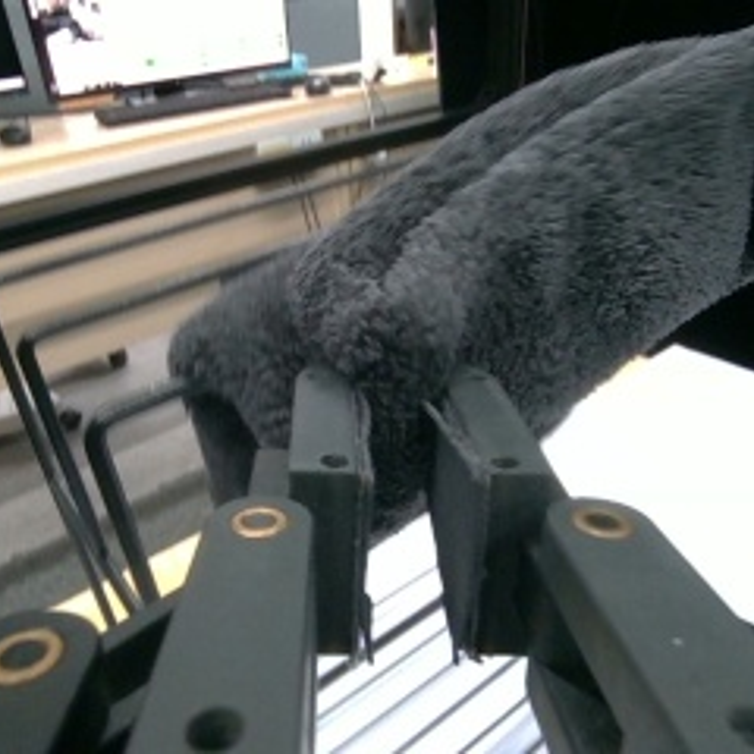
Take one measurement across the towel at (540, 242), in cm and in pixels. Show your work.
Real size ≈ 6.2 cm
Edges: (461, 126), (623, 362)
Size in pixels = √((623 − 461)² + (362 − 126)²) = 286 px
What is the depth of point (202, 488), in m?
1.543
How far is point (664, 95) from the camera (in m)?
0.137
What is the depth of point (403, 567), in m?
0.440
